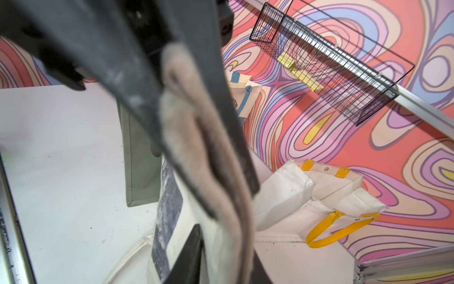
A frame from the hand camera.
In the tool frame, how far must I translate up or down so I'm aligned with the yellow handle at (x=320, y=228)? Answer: It's 28.2 cm down in the gripper's frame.
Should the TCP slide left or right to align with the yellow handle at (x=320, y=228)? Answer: Right, as far as I can tell.
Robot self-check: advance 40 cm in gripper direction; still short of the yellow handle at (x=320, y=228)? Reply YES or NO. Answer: NO
